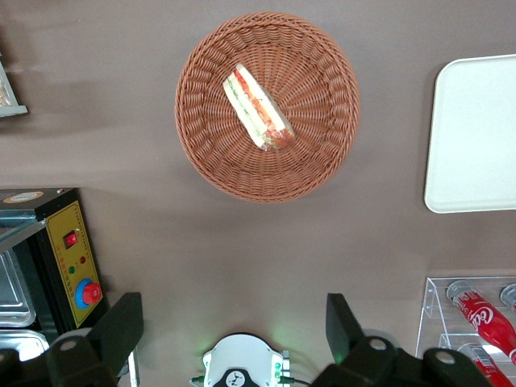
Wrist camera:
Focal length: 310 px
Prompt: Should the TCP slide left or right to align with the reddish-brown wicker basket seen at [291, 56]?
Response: right

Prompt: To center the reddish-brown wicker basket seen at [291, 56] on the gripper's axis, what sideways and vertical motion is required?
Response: 6.5 cm right; 22.0 cm up

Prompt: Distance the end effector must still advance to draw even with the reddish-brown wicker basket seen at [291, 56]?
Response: approx. 38.2 cm

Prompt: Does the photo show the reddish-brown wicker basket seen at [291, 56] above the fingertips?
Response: yes

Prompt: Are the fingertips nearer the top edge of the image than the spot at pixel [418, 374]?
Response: yes

